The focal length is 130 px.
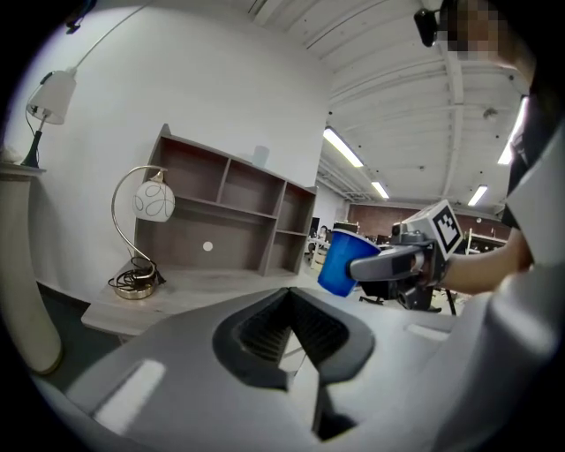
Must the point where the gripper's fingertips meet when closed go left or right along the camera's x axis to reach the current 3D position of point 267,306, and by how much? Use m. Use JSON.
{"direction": "left", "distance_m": 0.019}

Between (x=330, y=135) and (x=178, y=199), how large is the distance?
2059mm

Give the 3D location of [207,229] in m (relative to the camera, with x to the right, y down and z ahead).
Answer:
(-0.386, 0.018, 0.623)

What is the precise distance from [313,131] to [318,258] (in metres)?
2.89

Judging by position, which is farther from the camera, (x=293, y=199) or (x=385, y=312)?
(x=293, y=199)

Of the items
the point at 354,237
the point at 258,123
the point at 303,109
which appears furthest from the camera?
the point at 303,109

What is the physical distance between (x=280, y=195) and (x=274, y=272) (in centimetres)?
48.1

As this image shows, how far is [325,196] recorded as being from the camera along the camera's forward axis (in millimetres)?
4447

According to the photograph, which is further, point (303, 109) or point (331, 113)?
point (331, 113)

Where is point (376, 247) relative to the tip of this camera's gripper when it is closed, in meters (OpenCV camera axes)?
(0.103, -0.028, 0.030)

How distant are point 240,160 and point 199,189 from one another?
249 mm

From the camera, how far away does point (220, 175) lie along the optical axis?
619mm

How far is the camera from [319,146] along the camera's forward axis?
980 mm

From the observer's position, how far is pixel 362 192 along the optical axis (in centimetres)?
427.2

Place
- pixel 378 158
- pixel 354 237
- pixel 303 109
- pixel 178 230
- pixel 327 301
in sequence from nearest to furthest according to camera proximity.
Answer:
1. pixel 327 301
2. pixel 354 237
3. pixel 178 230
4. pixel 303 109
5. pixel 378 158

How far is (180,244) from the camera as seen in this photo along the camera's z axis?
553 mm

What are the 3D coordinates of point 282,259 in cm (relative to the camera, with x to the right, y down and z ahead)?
(-1.4, 23.0, 91.8)

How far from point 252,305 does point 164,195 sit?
16.25 inches

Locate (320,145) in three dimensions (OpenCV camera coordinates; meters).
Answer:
(0.297, -0.673, 0.982)

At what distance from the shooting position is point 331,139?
1.76 m

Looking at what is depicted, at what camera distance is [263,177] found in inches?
27.85

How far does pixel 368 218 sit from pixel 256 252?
206.71 inches

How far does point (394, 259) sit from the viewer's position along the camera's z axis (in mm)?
120

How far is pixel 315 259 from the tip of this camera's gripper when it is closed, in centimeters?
339.4

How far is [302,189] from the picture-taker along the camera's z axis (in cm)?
78.8

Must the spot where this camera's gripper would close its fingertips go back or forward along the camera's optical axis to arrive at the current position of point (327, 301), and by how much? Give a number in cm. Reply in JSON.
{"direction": "back", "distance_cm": 3.1}

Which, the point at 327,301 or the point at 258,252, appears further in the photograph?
the point at 258,252
